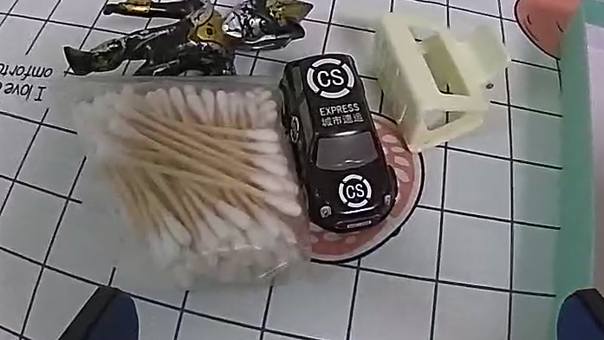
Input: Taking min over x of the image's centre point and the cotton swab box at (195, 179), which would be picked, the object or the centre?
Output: the object
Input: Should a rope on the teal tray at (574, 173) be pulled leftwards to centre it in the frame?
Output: yes
